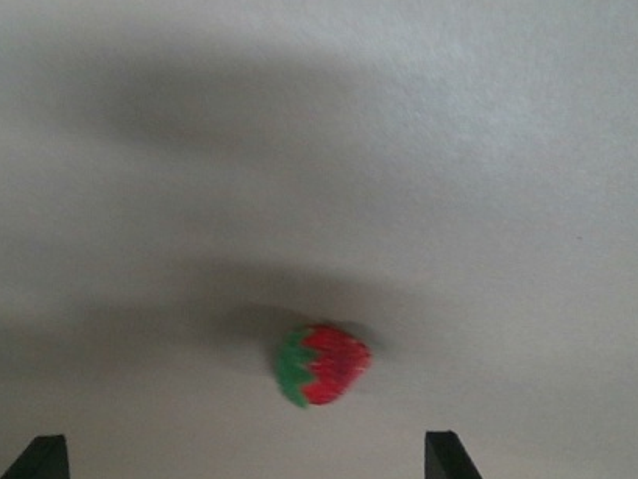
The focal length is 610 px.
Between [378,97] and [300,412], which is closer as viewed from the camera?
[378,97]

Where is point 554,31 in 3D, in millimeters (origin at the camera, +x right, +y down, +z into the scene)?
(84, -74, 218)

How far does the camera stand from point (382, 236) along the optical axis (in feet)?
0.770

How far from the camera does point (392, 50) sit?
21.9 cm

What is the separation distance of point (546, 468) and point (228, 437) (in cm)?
13.4

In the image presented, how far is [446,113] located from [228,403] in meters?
0.145

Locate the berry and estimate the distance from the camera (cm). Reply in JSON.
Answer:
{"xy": [323, 367], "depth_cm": 22.1}

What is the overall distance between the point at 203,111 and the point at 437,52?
0.088 meters

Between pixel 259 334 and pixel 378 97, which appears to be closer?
pixel 378 97

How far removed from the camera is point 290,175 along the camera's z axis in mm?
229

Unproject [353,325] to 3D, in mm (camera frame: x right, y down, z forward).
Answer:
(13, 34, 243)

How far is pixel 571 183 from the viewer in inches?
9.09

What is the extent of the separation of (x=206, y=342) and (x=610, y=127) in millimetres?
175

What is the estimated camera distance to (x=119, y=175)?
0.227 m

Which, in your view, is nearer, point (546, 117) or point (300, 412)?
point (546, 117)

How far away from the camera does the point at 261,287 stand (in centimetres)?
23.9

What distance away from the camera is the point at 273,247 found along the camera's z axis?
235 millimetres

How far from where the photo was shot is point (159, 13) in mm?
214
